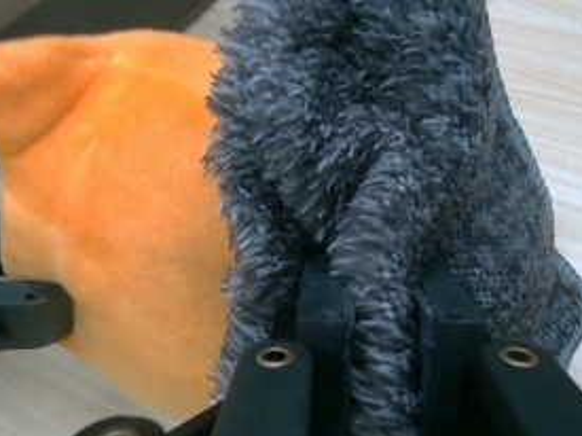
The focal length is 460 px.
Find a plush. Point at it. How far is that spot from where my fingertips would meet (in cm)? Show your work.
Where the fingertips would meet: at (365, 280), depth ≈ 11.2 cm
Plush: at (115, 191), depth ≈ 11.8 cm
Ahead = object depth − fingertip depth = 11.8 − 11.2 = 0.6 cm
Right of the fingertips ≈ -6.4 cm
Down from the fingertips ≈ -2.3 cm
Total distance = √(ahead² + right² + down²) = √(0.6² + (-6.4)² + (-2.3)²) = 6.8 cm
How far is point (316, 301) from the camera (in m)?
0.077
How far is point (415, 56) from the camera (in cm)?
8.3
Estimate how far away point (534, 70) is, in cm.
25.6
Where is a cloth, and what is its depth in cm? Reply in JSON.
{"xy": [379, 128], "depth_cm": 8.4}
